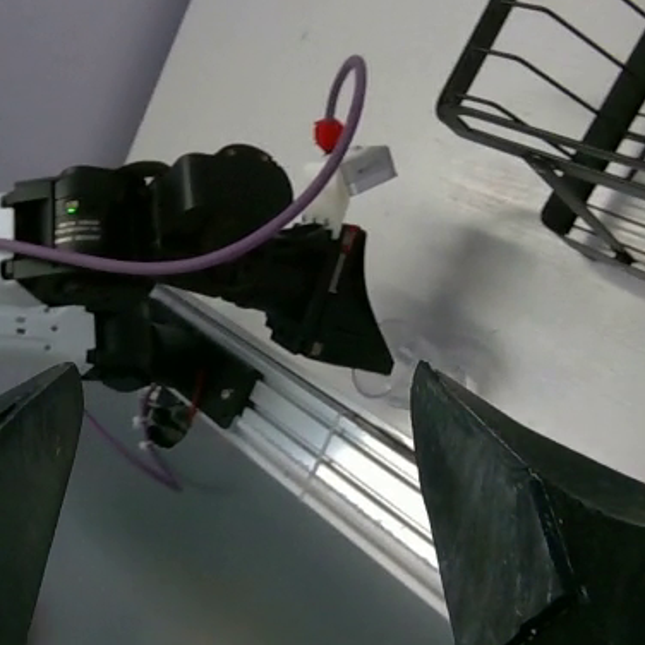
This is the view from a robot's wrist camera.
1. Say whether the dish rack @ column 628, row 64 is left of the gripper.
No
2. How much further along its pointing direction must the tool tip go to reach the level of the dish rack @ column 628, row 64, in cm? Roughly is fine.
32
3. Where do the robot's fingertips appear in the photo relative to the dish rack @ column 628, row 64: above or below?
Below
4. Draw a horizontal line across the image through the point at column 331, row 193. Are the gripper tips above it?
No
